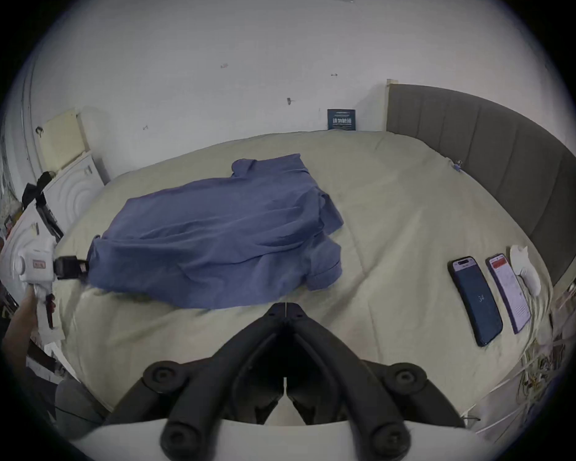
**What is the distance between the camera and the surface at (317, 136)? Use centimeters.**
About 74.7 cm.

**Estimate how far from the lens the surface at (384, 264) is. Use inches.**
It's roughly 8.7 in from the lens.

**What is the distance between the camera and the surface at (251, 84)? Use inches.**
It's 29.0 in away.

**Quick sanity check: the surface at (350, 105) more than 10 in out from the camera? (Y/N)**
Y

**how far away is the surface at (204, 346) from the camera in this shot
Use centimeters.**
Depth: 16.4 cm.

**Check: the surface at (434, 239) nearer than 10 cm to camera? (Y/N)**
N

